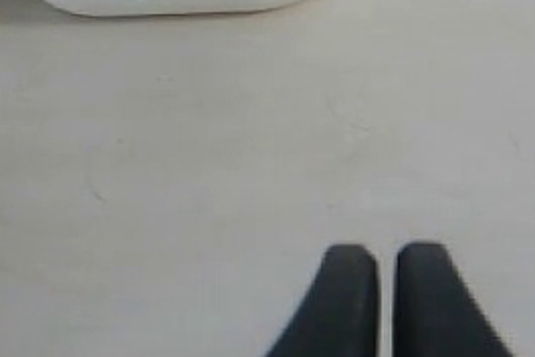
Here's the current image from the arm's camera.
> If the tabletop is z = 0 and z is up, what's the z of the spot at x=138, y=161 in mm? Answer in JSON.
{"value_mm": 0}
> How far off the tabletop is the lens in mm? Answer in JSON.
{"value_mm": 270}
